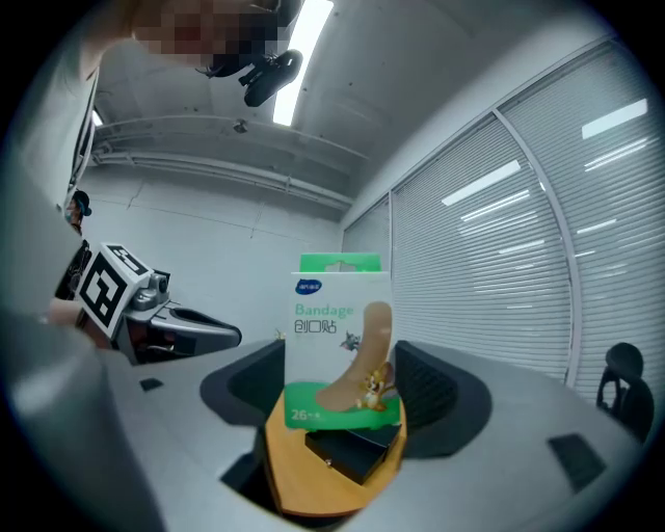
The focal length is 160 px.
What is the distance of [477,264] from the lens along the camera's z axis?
0.625 metres

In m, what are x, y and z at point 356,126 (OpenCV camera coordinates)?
(0.305, -1.967, 1.808)

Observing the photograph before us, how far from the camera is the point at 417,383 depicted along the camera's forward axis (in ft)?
0.219

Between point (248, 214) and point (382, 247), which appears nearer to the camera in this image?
point (382, 247)

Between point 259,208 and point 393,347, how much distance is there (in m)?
2.656

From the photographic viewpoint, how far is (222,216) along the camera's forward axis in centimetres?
201.5

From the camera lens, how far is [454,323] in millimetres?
674

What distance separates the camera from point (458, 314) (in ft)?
2.191

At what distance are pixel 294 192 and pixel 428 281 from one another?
204.0 cm

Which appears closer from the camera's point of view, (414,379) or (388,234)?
(414,379)

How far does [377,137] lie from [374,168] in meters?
0.613

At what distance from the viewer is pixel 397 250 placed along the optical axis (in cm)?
123.8

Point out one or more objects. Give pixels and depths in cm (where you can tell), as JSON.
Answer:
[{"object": "open black box", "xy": [348, 451]}, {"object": "bandage box", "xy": [338, 349], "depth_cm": 9.0}]

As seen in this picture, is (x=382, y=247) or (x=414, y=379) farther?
(x=382, y=247)

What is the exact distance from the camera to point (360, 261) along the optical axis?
0.382 feet

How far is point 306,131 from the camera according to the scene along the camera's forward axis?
192.9 centimetres

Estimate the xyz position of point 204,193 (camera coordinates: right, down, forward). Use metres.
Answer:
(-2.073, -1.107, 1.927)

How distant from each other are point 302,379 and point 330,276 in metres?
0.069
